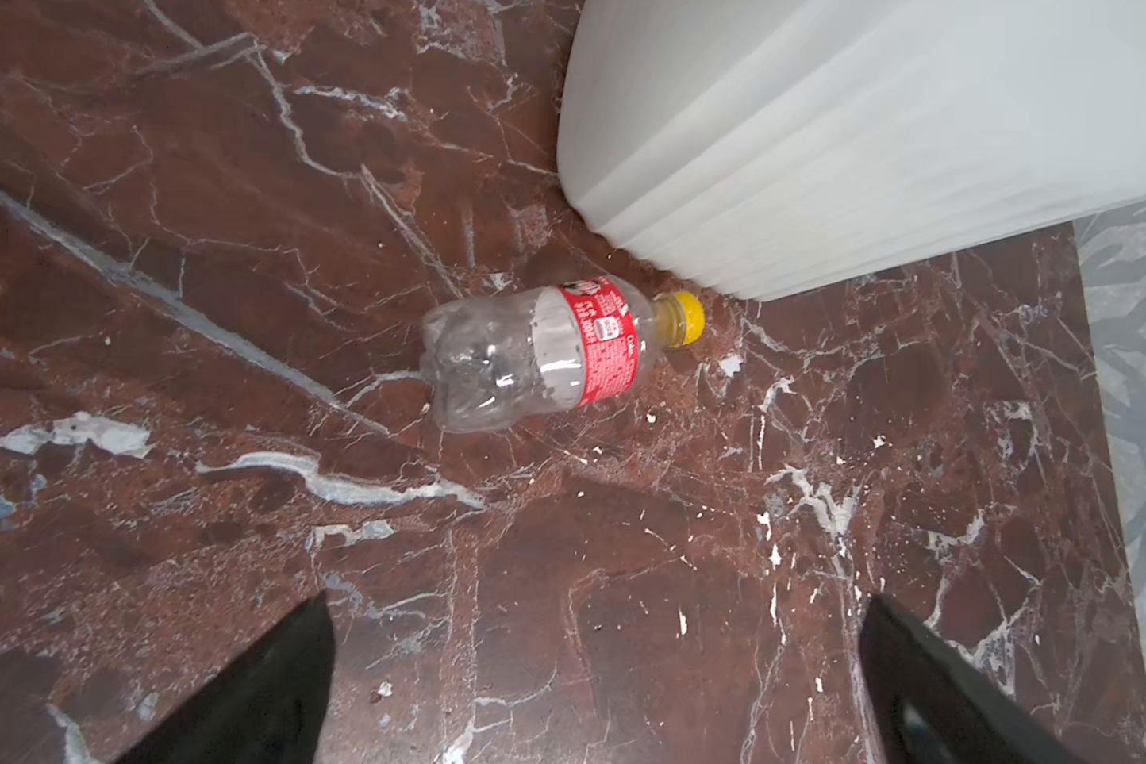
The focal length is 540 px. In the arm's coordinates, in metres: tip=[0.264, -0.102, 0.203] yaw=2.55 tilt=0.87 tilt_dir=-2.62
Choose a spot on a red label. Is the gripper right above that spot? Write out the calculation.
Red label: pixel (612, 349)
Where the gripper would land: (403, 548)
Offset right in the picture ~ 0.080 m
Offset up in the picture ~ 0.086 m
Picture right, in the arm's axes = (cos(yaw), sin(yaw)) = (cos(2.55), sin(2.55)) = (-0.830, 0.558)
Picture up, in the arm's axes = (-sin(yaw), cos(yaw)) = (-0.558, -0.830)
Move = offset right * picture right + offset up * picture up = 0.080 * (-0.830, 0.558) + 0.086 * (-0.558, -0.830) = (-0.114, -0.027) m
Goal = tip + move = (0.264, -0.102) + (-0.114, -0.027) = (0.150, -0.129) m
Length of the move = sqrt((-0.114)**2 + (-0.027)**2) = 0.117 m
Lined up (within 0.02 m)? 0.117 >= 0.02, so no
